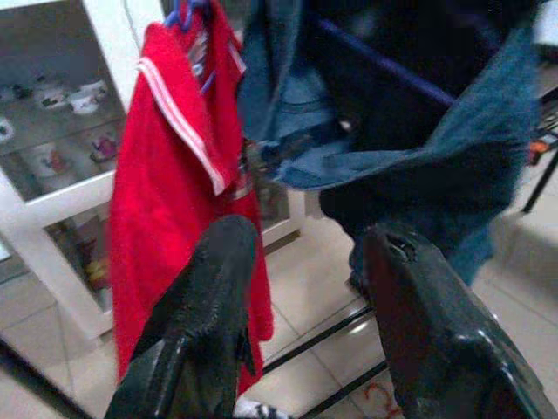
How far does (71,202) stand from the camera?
72.9cm

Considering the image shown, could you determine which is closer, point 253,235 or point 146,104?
point 253,235

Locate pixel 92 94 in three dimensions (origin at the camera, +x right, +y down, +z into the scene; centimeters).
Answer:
(-37.3, -23.0, 69.7)

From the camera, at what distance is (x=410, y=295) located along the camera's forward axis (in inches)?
2.76

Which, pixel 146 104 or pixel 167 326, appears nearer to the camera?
pixel 167 326

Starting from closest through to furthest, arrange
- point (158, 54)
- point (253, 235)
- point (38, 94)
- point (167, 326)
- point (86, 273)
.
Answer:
point (167, 326) < point (253, 235) < point (158, 54) < point (38, 94) < point (86, 273)

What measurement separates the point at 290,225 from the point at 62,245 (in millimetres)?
641

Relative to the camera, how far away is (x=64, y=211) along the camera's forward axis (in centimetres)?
72.9

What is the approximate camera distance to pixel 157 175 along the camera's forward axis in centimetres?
26.8

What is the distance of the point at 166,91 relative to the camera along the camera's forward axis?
254 mm

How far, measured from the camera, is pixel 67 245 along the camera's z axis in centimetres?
82.2

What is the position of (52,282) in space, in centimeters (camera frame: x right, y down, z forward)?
(-51.8, 16.1, 79.9)

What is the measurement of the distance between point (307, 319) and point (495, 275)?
0.59 metres

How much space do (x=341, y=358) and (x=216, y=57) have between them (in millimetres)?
778

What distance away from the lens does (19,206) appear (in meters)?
0.67

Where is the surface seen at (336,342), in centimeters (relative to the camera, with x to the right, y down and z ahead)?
(14.3, 34.1, 92.0)

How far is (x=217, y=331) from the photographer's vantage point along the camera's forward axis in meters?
0.06

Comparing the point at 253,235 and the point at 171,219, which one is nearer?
the point at 253,235

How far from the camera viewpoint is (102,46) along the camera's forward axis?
0.60 metres

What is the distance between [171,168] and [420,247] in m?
0.23

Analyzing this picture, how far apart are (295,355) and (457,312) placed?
910 millimetres

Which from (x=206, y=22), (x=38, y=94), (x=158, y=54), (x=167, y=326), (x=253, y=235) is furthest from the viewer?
(x=38, y=94)
